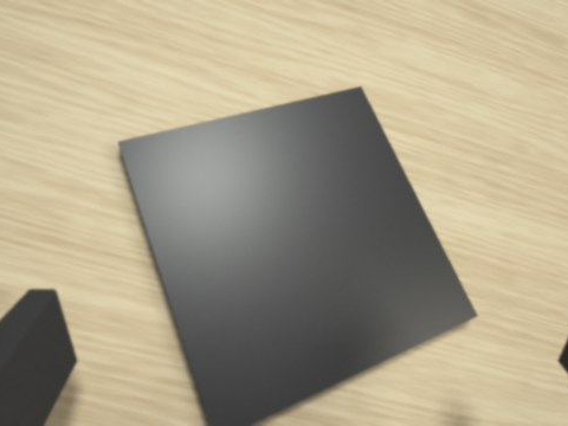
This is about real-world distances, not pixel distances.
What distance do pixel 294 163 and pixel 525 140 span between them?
0.095 meters

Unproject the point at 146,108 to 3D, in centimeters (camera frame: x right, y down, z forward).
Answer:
(-4.2, -3.2, 12.6)

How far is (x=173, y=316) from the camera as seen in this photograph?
10.8 cm

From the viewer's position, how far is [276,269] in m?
0.115

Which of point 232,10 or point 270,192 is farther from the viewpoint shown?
point 232,10

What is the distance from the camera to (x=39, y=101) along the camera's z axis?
0.387ft

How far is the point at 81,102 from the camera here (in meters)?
0.121

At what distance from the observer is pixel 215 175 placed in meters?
0.119

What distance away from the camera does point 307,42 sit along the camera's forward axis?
15.1 centimetres

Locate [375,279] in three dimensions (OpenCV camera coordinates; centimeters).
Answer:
(2.6, 1.9, 12.1)

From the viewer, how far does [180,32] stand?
138 millimetres

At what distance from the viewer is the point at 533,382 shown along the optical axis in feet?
0.422

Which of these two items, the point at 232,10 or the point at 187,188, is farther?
the point at 232,10

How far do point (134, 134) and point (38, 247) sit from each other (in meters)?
0.041

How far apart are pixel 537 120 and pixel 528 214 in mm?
42

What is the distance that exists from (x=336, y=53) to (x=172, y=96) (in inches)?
2.46
